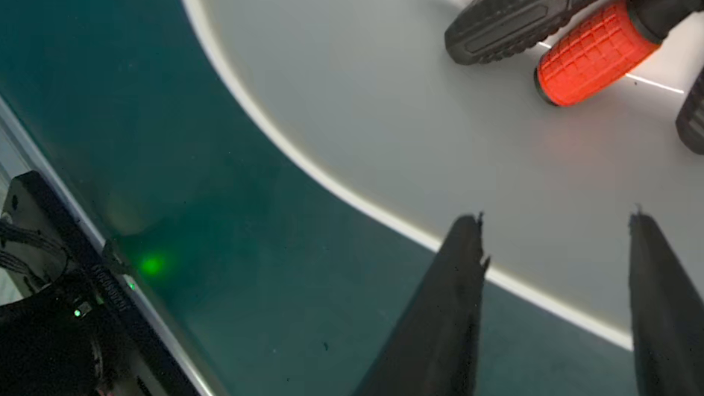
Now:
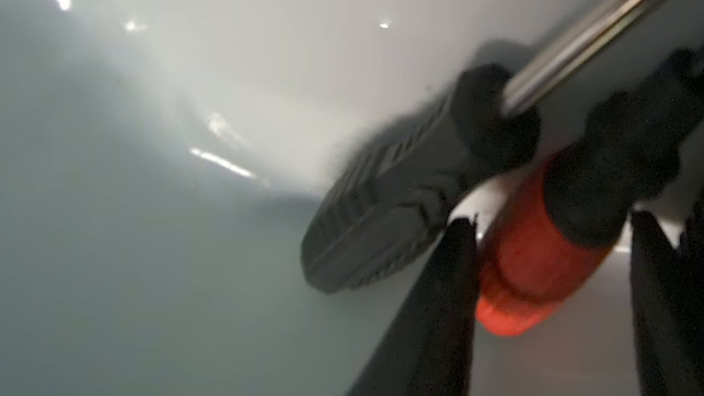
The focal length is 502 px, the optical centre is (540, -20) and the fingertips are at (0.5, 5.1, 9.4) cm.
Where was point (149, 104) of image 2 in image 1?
out of view
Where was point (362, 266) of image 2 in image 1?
[501, 39]
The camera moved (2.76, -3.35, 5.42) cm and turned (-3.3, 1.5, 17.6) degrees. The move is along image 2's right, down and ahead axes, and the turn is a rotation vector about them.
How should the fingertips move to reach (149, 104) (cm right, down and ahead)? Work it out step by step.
Same point in image 1: out of view, so can't triangulate
Depth by eye ≈ 9.8 cm
Right of the camera = (x − centre x) × depth / focal length = (149 − 540) × 9.8 / 502 = -7.6 cm
Down from the camera = (y − centre y) × depth / focal length = (104 − (-20)) × 9.8 / 502 = 2.4 cm
Offset = (right, down, depth) − fingertips = (-7.6, 2.4, 9.8) − (0.5, 5.1, 9.4) = (-8.1, -2.7, 0.4) cm
If I closed now, would that point be between the fingertips? no
